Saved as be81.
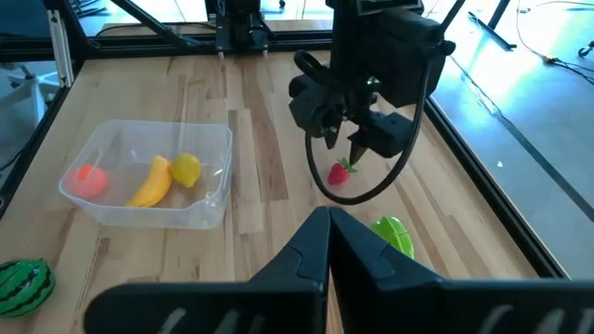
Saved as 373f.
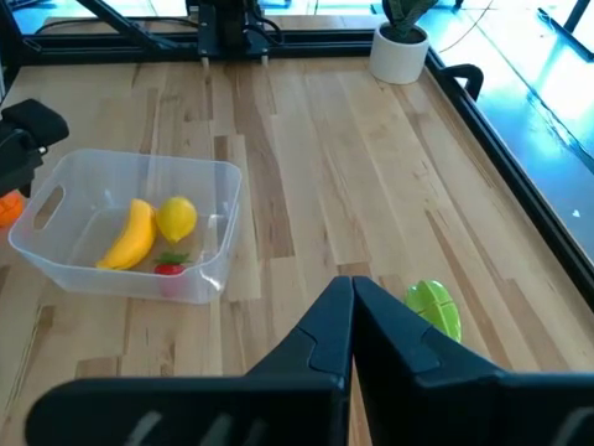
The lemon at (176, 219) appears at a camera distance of 44.7 centimeters.
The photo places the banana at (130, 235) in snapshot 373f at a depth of 43.6 centimeters.
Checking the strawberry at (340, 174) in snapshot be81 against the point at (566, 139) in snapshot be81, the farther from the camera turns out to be the point at (566, 139) in snapshot be81.
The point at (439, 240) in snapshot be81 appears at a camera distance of 44.1 centimeters.
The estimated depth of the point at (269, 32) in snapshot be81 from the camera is 74.3 centimeters.
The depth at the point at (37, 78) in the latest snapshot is 66.1 centimeters.
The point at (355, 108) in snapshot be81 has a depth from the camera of 35.8 centimeters.
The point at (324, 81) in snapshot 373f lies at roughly 70.8 centimeters from the camera.
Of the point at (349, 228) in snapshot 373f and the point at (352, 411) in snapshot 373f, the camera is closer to the point at (352, 411) in snapshot 373f.
